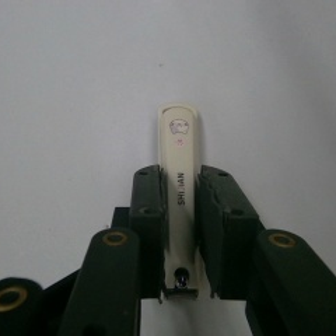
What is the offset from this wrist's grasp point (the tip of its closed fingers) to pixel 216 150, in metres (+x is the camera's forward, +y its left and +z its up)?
(0.009, -0.017, 0.013)

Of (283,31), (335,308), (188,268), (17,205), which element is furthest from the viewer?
(283,31)

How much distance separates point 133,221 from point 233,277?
27 millimetres

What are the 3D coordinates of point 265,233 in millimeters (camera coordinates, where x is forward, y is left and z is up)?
(71, -22, -15)

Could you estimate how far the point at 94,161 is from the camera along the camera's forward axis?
0.120m

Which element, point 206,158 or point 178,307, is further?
point 206,158

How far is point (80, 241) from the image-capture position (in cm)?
11.1

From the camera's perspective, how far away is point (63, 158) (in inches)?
4.75

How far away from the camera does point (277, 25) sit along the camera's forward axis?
0.140m

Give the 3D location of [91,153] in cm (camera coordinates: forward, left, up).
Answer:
(12.1, 3.1, 0.6)

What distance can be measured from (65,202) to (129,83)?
57mm

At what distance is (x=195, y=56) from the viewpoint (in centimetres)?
13.5

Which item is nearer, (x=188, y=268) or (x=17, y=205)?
(x=188, y=268)

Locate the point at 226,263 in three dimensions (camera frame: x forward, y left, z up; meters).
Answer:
(0.072, -0.013, -0.022)

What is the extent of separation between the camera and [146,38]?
5.45 inches

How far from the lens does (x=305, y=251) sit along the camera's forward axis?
2.57 inches

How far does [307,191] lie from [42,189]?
0.101m

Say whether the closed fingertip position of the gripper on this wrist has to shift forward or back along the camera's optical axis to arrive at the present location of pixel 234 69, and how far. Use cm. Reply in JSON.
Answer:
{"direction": "forward", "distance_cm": 2.0}

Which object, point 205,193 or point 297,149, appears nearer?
point 205,193

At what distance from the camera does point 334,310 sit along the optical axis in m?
0.050

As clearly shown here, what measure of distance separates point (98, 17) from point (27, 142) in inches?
2.71

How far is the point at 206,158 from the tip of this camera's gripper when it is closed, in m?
0.018

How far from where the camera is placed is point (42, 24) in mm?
142

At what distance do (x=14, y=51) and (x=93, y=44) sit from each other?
37 millimetres

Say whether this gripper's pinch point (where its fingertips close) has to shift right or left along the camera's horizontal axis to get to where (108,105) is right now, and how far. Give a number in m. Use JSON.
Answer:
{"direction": "left", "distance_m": 0.027}

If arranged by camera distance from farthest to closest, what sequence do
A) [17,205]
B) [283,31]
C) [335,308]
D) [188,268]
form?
[283,31] → [17,205] → [188,268] → [335,308]
